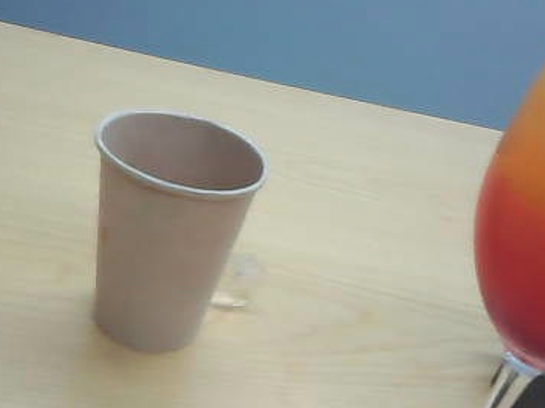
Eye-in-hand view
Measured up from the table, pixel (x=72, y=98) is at 0.0 cm.
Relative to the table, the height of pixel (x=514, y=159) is 15.5 cm.
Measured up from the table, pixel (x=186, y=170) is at 7.1 cm.
